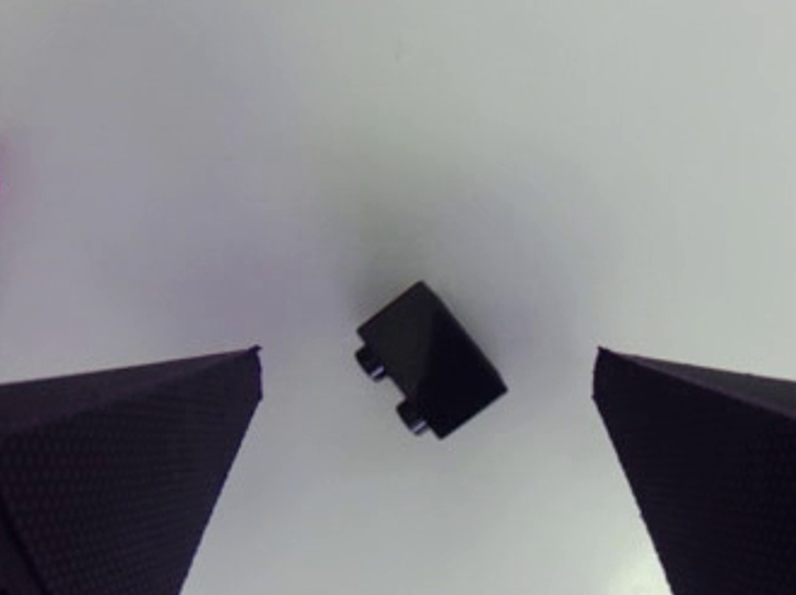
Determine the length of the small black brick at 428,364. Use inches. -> Approximately 1.2 in.
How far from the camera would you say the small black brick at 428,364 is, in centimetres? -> Approximately 11.7 cm.
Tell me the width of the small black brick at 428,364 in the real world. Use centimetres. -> Approximately 2.0 cm.
